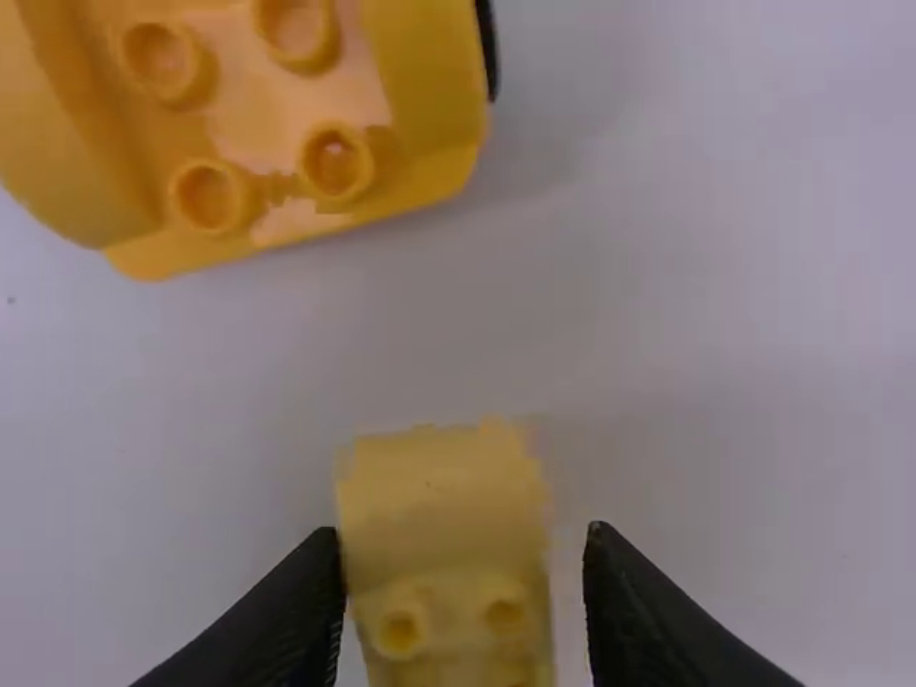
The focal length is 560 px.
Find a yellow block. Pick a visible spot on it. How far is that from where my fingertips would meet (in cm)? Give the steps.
Where the fingertips would meet: pixel (463, 556), depth ≈ 9.5 cm
Yellow block: pixel (447, 517), depth ≈ 8.2 cm
Forward = object depth - fingertip depth = 8.2 - 9.5 = -1.3 cm
Right of the fingertips ≈ -0.3 cm
Down from the fingertips ≈ -1.0 cm
Distance = √(forward² + right² + down²) = √((-1.3)² + (-0.3)² + (-1.0)²) = 1.7 cm
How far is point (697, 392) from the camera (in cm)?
10.1
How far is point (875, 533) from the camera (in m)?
0.110
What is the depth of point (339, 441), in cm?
10.0
